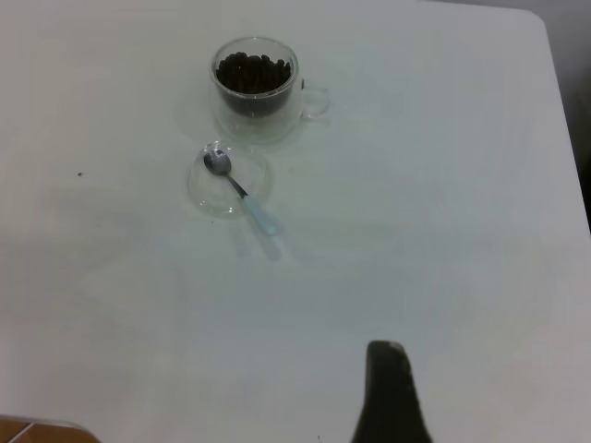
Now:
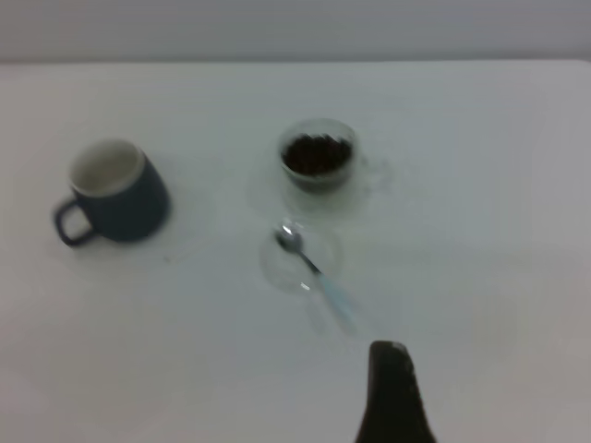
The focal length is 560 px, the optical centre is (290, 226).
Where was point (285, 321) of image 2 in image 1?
[207, 244]
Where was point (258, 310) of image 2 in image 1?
[179, 231]
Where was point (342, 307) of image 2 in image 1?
[267, 233]
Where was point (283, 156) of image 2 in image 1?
[217, 71]
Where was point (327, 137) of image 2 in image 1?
[264, 56]
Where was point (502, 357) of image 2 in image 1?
[423, 288]
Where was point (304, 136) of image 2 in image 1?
[239, 53]
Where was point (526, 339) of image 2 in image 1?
[447, 272]
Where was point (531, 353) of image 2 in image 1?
[450, 286]
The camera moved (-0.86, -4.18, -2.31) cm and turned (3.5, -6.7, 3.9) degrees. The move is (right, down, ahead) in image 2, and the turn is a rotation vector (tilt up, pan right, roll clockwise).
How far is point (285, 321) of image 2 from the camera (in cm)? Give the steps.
Match in image 1: (207, 244)
Lens distortion: small
Without the rotation = (207, 244) rotated by (-3.5, 6.7, -3.9) degrees = (275, 281)
Disparity in y = 281 - 321 = -40 px
Pixels from centre = 281 - 226 = 55 px
Depth = (focal length * move down - pixels from centre * move ahead) / disparity = (560 * (-4.18) - 55 * (-2.31)) / (-40) = (-2340.8 - (-127.05)) / (-40) = -2213.75 / (-40) = 55.3 cm
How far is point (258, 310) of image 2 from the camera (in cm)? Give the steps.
Match in image 1: (179, 231)
Lens distortion: small
Without the rotation = (179, 231) rotated by (-3.5, 6.7, -3.9) degrees = (247, 270)
Disparity in y = 270 - 310 = -40 px
Pixels from centre = 270 - 226 = 44 px
Depth = (focal length * move down - pixels from centre * move ahead) / disparity = (560 * (-4.18) - 44 * (-2.31)) / (-40) = (-2340.8 - (-101.64)) / (-40) = -2239.16 / (-40) = 56.0 cm
